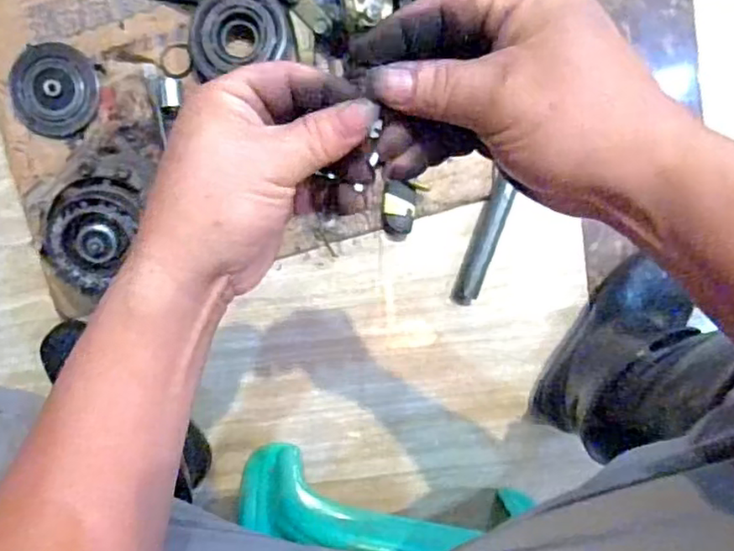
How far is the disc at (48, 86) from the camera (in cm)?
73.1
